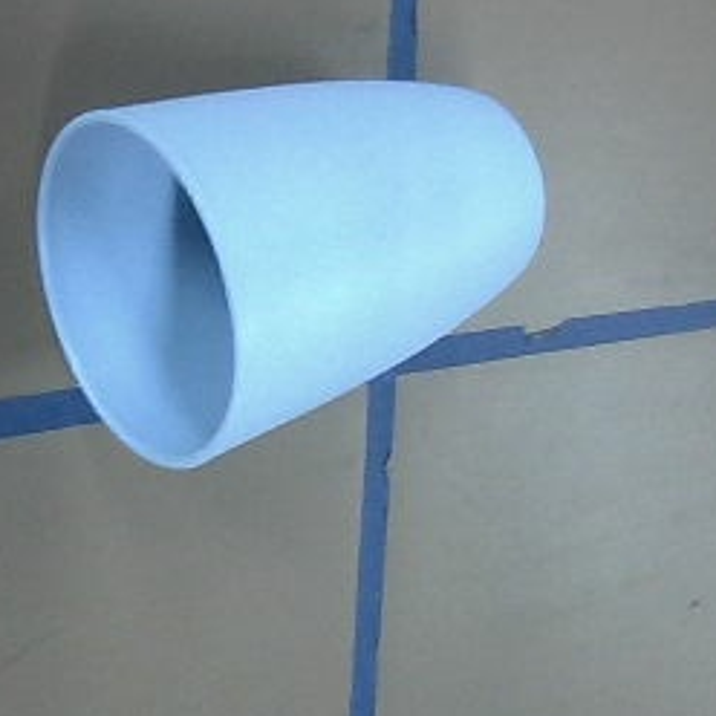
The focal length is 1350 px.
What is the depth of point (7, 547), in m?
0.34
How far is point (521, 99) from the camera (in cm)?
39.7
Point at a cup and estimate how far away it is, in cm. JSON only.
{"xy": [258, 246], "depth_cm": 26.7}
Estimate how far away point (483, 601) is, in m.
0.43
